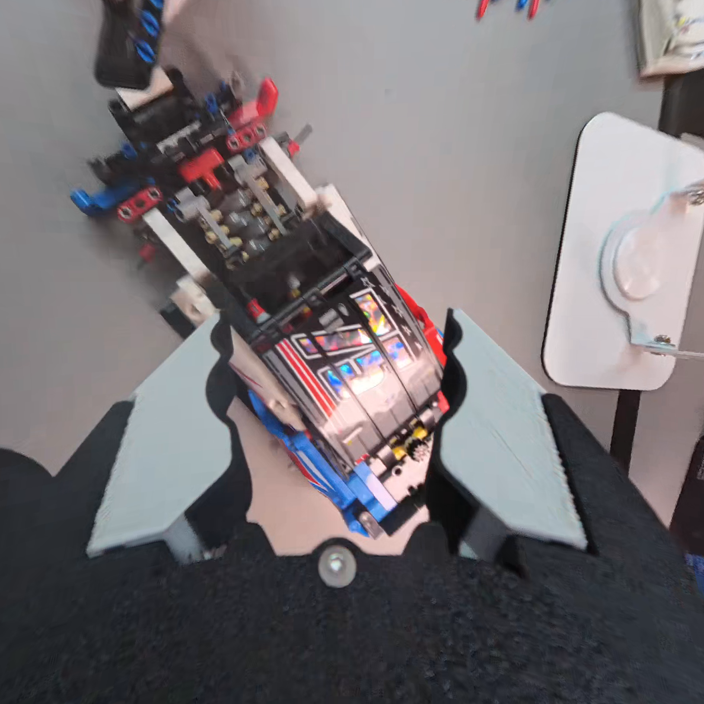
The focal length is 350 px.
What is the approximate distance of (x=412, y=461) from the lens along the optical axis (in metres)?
0.217

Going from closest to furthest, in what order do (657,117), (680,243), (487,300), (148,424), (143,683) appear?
1. (143,683)
2. (148,424)
3. (487,300)
4. (657,117)
5. (680,243)

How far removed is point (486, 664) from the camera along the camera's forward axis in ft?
0.145

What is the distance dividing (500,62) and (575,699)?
0.335m

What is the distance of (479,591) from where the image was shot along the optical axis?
0.166 feet

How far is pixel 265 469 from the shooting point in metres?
0.235

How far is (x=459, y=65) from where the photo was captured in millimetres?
240

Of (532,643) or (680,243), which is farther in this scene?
(680,243)

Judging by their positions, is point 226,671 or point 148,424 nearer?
point 226,671

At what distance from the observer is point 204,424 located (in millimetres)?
80

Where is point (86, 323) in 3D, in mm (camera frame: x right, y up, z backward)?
(-147, 16, -187)

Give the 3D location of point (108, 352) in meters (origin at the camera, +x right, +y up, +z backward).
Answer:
(-0.139, 0.000, -0.193)

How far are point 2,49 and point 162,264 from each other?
0.390 feet

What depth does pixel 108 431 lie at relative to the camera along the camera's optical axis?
3.03 inches

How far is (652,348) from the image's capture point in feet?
1.027

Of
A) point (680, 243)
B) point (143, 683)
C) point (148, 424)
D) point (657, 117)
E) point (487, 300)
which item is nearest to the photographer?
point (143, 683)

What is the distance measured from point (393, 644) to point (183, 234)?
18.9 cm

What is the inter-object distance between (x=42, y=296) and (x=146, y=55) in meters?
0.138

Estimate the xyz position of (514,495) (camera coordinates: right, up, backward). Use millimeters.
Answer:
(31, -27, -68)

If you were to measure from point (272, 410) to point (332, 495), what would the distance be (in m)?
0.063

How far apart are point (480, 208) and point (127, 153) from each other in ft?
0.750

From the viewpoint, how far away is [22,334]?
17.8cm

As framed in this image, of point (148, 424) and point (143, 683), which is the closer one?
point (143, 683)
